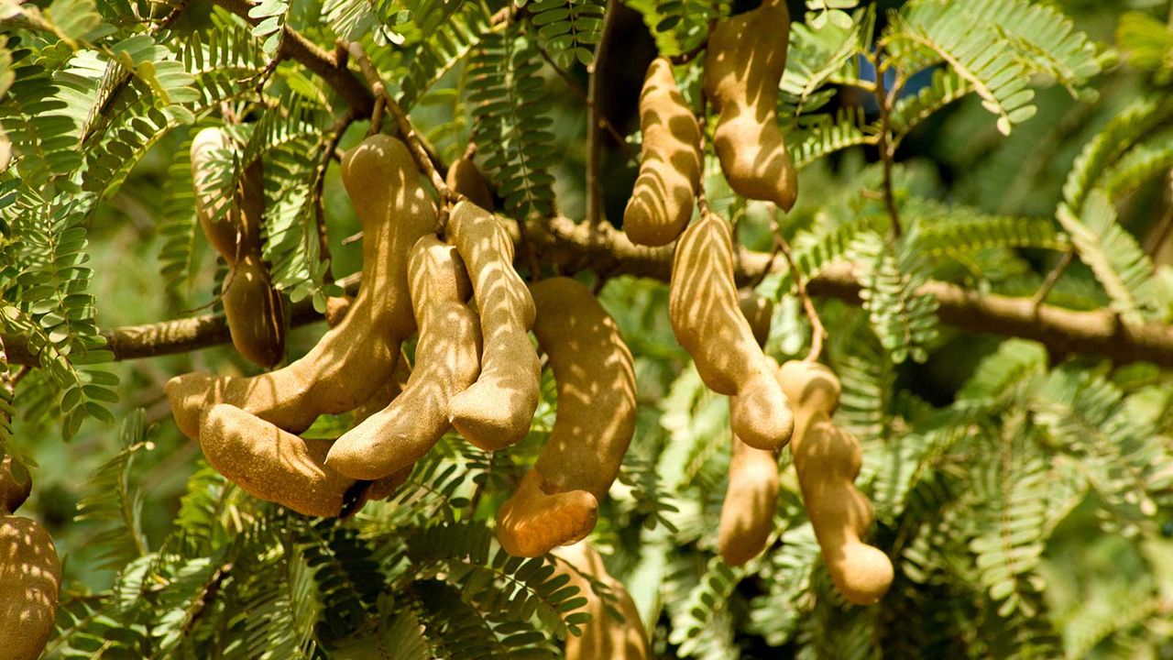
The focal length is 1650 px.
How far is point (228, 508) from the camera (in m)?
0.605
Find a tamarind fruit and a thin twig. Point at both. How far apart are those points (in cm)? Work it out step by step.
Tamarind fruit: at (364, 322), depth ≈ 47.0 cm
Thin twig: at (888, 143), depth ≈ 65.9 cm
Gap across the image ≈ 19.8 cm
Depth gap = 65.9 − 47.0 = 18.9 cm
Distance = √(gap across the image² + depth gap²) = √(19.8² + 18.9²) = 27.4 cm
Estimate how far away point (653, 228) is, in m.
0.489
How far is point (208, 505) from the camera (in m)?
0.603
